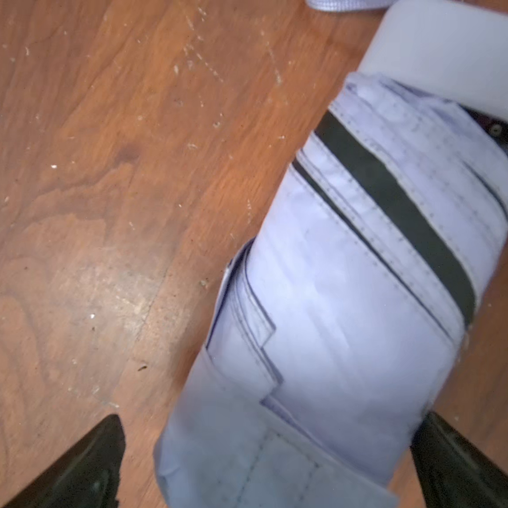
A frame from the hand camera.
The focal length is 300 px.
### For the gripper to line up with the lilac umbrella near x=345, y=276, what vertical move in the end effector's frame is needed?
A correction of 5.2 cm up.

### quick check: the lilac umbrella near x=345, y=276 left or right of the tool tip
Right, that's it.

